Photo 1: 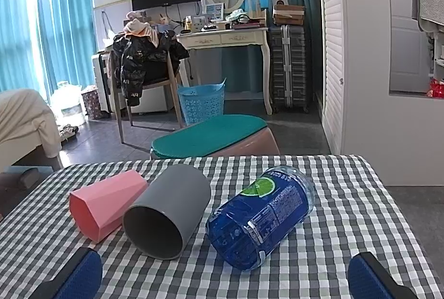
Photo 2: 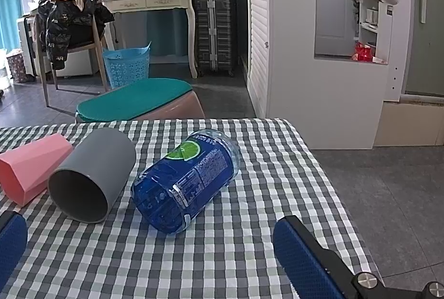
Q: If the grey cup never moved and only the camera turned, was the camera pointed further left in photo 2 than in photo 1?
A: no
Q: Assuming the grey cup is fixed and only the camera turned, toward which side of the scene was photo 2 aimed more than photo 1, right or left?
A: right
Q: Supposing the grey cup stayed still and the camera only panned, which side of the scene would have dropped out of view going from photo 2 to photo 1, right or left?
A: right
